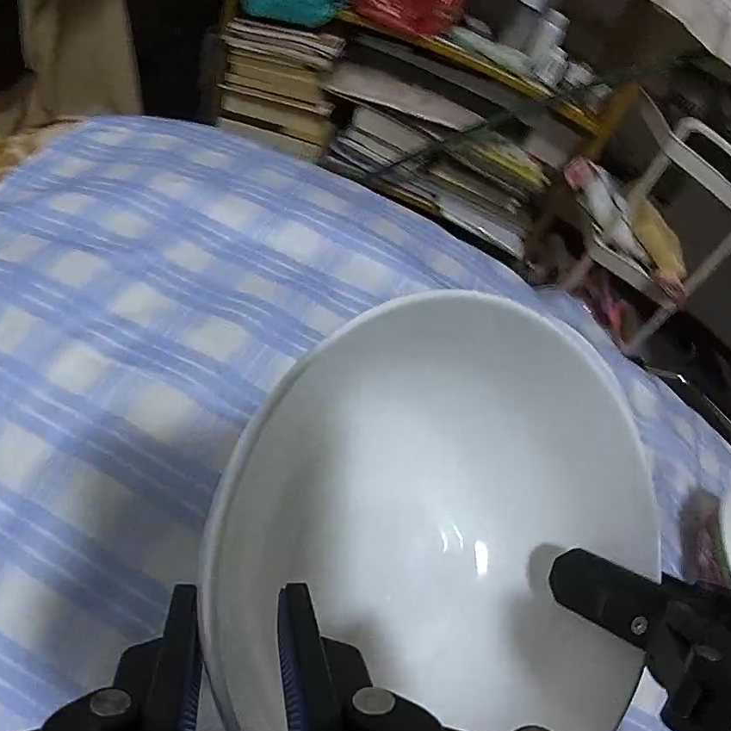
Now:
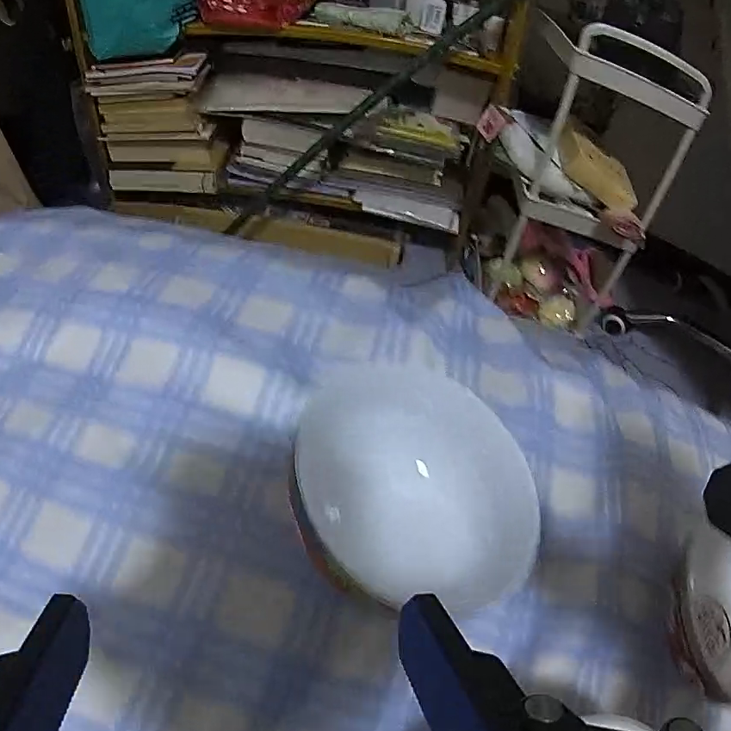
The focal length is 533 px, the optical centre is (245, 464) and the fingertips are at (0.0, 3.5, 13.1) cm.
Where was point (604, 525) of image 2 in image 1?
[660, 490]
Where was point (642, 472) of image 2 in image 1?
[685, 458]
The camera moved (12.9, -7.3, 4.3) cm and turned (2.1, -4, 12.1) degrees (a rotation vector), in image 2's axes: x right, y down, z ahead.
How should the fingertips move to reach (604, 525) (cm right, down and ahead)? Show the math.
Same point in image 1: (660, 490)
Lens distortion: too large to triangulate
Estimated depth ≈ 23.6 cm
Right of the camera ≈ 19.1 cm
Down from the camera ≈ 3.3 cm
From the fingertips = (right, down, depth) - fingertips = (19.1, 3.3, 23.6) - (0.0, 3.5, 13.1) = (19.1, -0.2, 10.5) cm
Between the fingers? no
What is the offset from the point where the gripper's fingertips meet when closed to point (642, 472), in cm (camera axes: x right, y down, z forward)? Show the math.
Same point in image 1: (685, 458)
Lens distortion: too large to triangulate
Estimated depth ≈ 24.9 cm
Right of the camera ≈ 23.3 cm
Down from the camera ≈ 0.5 cm
From the fingertips = (right, down, depth) - fingertips = (23.3, 0.5, 24.9) - (0.0, 3.5, 13.1) = (23.3, -3.0, 11.8) cm
Between the fingers? no
